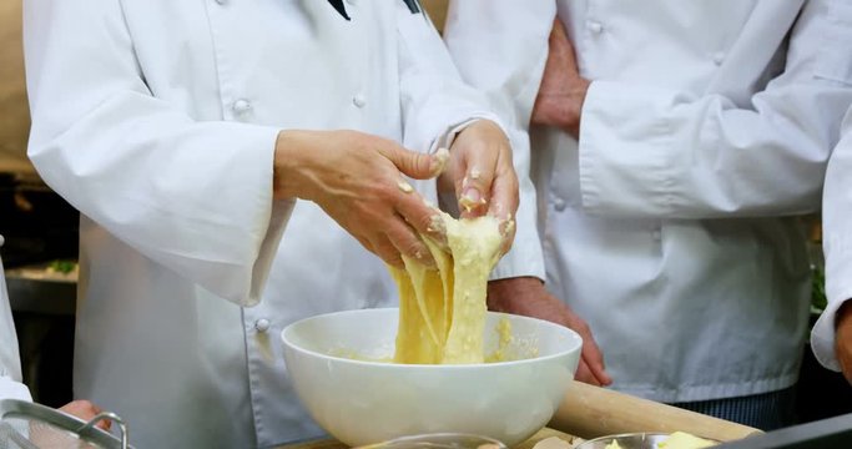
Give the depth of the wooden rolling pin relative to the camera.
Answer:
1.6 meters.
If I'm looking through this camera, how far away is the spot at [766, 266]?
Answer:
2.1 meters.
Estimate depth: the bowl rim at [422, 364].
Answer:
1.5 meters.
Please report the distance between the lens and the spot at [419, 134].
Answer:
1.8 meters.
